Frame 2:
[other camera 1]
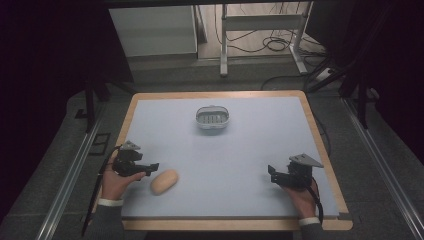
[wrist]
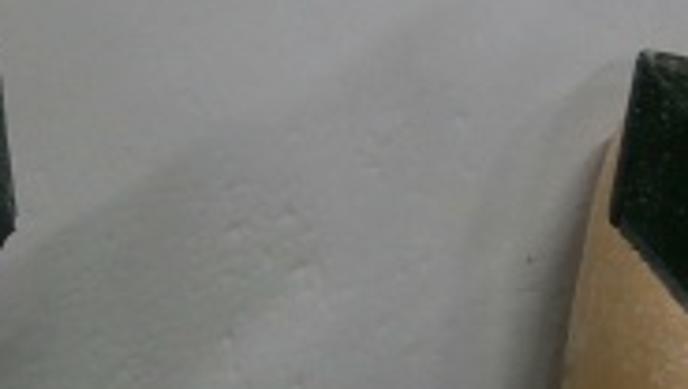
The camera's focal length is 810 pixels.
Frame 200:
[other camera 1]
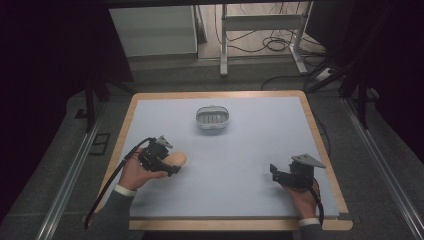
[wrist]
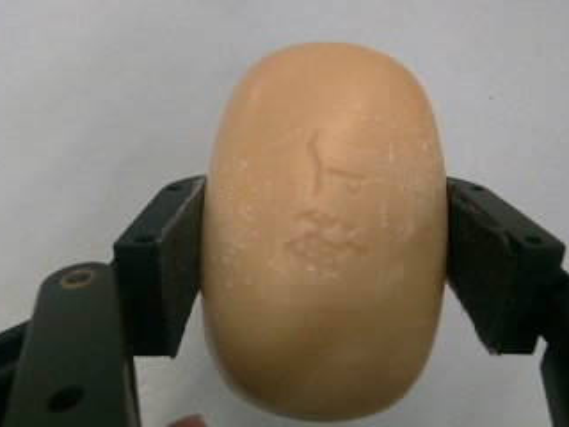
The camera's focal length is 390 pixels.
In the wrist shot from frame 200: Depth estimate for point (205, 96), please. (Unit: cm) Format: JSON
{"answer_cm": 17.0}
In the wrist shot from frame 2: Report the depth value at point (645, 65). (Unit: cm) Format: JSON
{"answer_cm": 10.2}
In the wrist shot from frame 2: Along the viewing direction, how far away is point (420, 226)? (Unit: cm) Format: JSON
{"answer_cm": 14.3}
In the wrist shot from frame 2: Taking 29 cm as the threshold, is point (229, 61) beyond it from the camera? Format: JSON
{"answer": false}
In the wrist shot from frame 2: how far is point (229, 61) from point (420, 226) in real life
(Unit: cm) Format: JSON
{"answer_cm": 4.4}
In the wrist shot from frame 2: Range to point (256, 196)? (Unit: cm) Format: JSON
{"answer_cm": 13.8}
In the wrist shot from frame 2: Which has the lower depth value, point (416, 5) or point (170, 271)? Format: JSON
{"answer": "point (170, 271)"}
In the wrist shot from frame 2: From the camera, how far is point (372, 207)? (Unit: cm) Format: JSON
{"answer_cm": 14.2}
